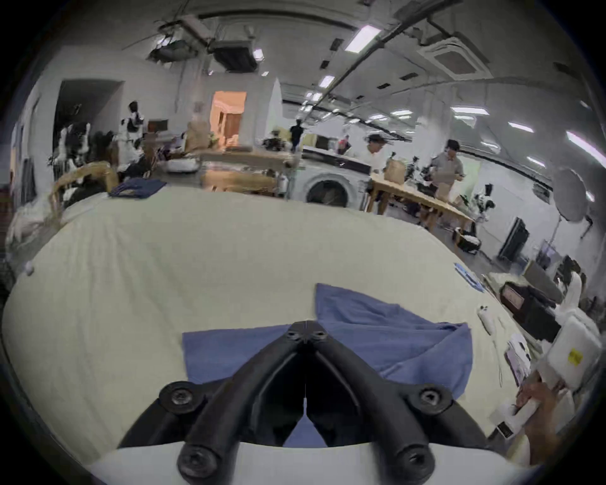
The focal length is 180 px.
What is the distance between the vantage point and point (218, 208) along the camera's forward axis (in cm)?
66.1

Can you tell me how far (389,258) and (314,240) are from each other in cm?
28.6

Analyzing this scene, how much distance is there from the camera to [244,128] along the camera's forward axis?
487.9 centimetres

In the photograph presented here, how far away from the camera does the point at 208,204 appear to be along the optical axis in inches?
26.55

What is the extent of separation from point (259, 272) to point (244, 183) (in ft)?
4.34

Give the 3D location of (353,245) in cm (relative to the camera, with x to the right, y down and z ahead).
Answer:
(18.1, 0.7, 63.7)

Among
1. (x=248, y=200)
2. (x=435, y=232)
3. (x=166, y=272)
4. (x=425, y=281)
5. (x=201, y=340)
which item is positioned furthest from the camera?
(x=435, y=232)

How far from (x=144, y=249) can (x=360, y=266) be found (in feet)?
2.03

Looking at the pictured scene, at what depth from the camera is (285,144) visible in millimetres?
2383

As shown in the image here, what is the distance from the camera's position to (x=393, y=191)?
137.4cm

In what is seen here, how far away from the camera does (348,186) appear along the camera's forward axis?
4.436 feet

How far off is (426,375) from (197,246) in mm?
610

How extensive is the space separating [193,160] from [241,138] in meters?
2.76

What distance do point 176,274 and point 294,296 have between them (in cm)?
26.8

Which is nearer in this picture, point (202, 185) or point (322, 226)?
point (322, 226)

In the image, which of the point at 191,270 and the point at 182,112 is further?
the point at 182,112

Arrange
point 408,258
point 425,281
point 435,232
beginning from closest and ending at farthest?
point 425,281 → point 408,258 → point 435,232

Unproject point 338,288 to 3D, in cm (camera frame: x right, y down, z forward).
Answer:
(8.0, 10.4, 39.9)

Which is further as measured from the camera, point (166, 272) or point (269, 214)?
point (269, 214)

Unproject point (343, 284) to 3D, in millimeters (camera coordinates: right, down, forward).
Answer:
(103, 104, 441)

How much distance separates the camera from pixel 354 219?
89.0 centimetres

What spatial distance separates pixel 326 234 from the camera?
2.176 ft

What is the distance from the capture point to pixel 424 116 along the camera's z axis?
14.242 feet
